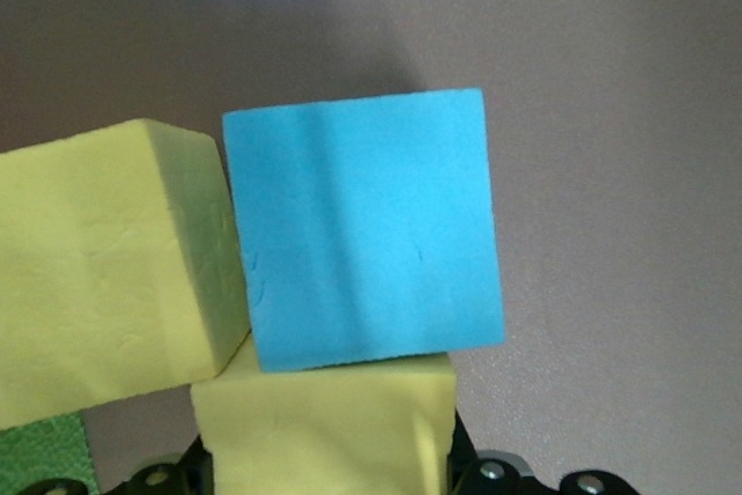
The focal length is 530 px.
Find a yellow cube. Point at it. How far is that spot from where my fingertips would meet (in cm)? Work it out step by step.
Where the fingertips would meet: at (338, 418), depth ≈ 16.4 cm
Yellow cube: at (322, 448), depth ≈ 12.0 cm
Forward = object depth − fingertip depth = 12.0 − 16.4 = -4.4 cm
Right of the fingertips ≈ -0.1 cm
Down from the fingertips ≈ -0.9 cm
Distance = √(forward² + right² + down²) = √((-4.4)² + (-0.1)² + (-0.9)²) = 4.5 cm
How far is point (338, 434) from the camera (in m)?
0.120
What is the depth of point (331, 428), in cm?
12.0
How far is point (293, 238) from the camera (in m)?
0.121
